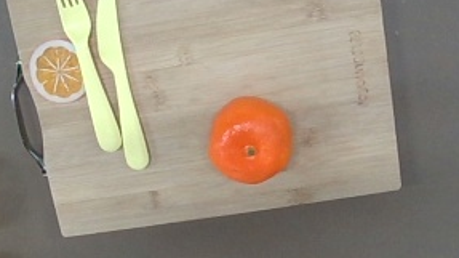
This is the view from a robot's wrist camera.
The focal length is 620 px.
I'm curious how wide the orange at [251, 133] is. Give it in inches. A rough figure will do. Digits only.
3

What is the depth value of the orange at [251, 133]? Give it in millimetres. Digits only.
509

